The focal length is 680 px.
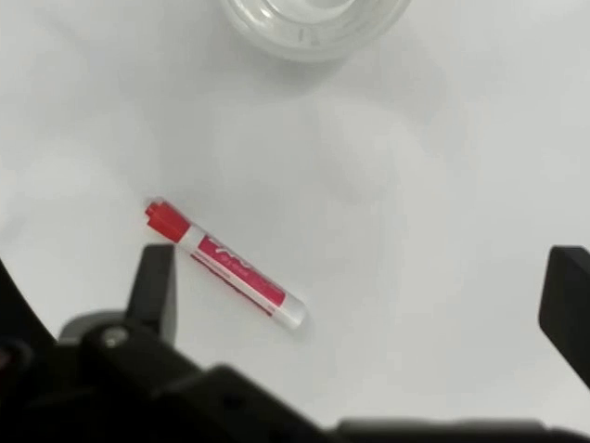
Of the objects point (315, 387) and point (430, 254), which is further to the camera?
point (315, 387)

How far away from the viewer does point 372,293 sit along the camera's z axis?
44.6 cm

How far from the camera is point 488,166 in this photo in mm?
422

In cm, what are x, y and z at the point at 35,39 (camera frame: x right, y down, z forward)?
(-16.0, -11.2, 40.3)

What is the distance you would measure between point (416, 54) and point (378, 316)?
16.7cm

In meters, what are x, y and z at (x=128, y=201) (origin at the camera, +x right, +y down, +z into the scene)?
(-0.108, -0.013, 0.431)

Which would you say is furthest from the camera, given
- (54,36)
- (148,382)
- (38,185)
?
(38,185)

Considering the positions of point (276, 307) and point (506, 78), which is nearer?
point (506, 78)

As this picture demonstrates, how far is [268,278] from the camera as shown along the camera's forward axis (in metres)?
0.444

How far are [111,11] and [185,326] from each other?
0.208m

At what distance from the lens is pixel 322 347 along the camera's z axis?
18.04 inches

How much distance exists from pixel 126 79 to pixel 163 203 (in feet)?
0.264

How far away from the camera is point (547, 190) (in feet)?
1.397

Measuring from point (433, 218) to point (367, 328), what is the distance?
0.084 m

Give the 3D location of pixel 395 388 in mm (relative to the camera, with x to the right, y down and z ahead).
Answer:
(66, 110, 465)

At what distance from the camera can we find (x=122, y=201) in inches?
16.98

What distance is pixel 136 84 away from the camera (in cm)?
41.0

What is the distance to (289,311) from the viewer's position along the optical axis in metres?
0.437

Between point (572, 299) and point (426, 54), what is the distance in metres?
0.275

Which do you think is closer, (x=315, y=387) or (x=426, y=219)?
(x=426, y=219)

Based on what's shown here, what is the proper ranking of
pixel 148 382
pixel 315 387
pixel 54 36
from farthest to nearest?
pixel 315 387
pixel 54 36
pixel 148 382

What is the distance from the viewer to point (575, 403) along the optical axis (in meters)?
0.464
